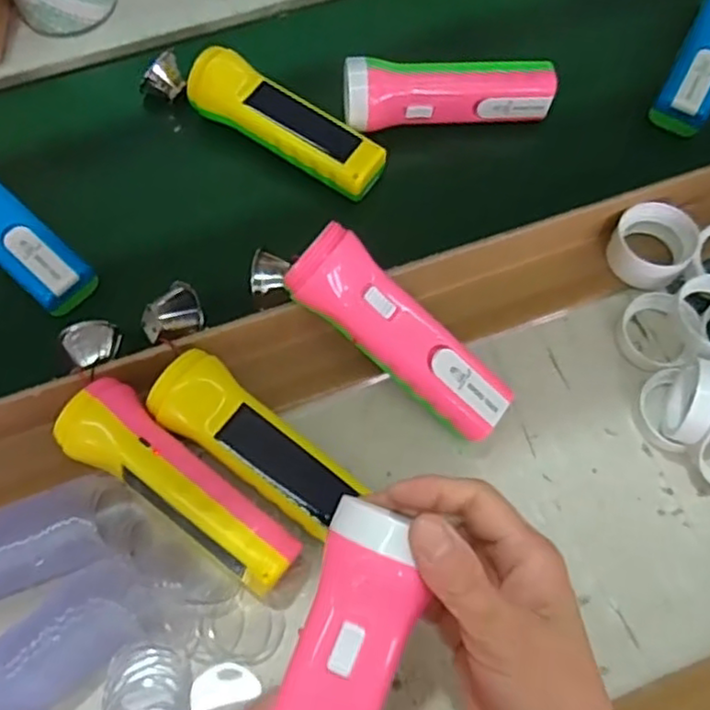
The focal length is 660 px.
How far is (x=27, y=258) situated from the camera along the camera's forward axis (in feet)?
1.496

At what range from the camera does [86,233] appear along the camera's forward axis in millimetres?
504

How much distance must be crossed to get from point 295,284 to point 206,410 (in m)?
0.090

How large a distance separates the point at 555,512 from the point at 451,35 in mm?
419

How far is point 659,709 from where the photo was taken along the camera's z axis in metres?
0.379

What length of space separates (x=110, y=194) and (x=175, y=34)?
165 millimetres

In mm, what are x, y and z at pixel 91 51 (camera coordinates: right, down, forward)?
(-229, -263, 587)

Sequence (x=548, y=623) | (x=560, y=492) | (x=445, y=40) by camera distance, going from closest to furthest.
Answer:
(x=548, y=623)
(x=560, y=492)
(x=445, y=40)

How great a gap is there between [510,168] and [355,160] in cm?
14.7

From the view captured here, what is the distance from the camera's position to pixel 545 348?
453 mm

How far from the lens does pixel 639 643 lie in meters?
0.382

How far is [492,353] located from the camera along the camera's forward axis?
0.450 meters

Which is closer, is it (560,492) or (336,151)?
(560,492)

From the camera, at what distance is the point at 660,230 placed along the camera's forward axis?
46.4 cm

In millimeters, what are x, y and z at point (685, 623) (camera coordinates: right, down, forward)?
(198, 161, 390)

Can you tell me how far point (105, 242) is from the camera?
0.504 metres

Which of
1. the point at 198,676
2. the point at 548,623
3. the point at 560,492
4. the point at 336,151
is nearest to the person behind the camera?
the point at 548,623

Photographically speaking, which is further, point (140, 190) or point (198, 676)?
point (140, 190)

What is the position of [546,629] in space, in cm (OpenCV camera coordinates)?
(7.3, 10.4, 24.7)

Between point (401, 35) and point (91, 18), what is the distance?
268 millimetres

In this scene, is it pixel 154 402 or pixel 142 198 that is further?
pixel 142 198

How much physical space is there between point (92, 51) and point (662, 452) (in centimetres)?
56.2

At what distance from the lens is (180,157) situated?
553 millimetres
